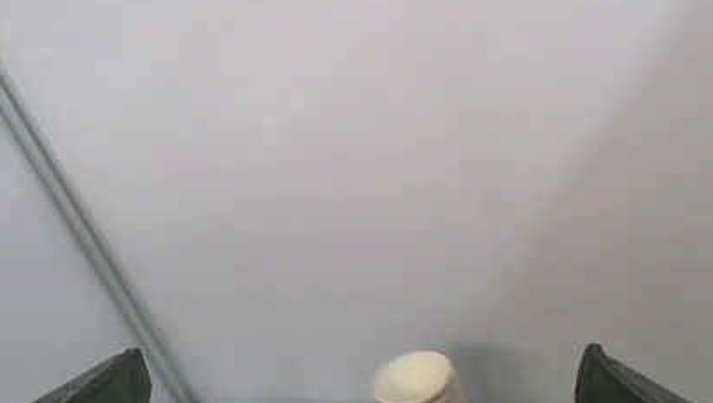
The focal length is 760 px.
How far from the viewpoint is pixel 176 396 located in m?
1.244

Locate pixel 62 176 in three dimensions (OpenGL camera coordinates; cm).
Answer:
(-41.8, 3.4, -108.9)

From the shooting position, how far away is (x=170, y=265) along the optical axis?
110.3 cm

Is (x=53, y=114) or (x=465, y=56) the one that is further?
(x=53, y=114)

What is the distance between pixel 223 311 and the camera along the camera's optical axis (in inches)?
43.87

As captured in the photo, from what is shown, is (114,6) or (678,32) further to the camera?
(114,6)

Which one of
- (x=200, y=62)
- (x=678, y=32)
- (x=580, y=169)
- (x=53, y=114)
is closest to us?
(x=678, y=32)

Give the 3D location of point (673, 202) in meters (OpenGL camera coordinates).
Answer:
(0.320, -0.002, -0.759)

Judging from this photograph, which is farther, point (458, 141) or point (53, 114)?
point (53, 114)

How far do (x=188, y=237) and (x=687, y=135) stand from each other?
0.655m

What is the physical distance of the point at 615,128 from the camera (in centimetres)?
74.4

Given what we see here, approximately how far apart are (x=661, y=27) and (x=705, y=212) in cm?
19.6

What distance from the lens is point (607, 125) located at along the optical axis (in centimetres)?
74.7

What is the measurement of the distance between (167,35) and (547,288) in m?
0.526

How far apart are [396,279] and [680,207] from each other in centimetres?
35.0

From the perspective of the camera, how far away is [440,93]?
797 mm

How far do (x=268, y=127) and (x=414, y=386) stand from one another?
13.69 inches

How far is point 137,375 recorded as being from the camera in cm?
14.0

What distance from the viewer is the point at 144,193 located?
1.044 m

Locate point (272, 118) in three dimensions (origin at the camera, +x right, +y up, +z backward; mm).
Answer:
(-97, 94, -896)

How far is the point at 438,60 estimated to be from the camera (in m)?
0.781

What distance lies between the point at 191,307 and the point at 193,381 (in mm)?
176

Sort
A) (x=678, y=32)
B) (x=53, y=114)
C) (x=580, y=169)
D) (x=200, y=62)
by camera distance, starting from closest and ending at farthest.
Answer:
(x=678, y=32) < (x=580, y=169) < (x=200, y=62) < (x=53, y=114)
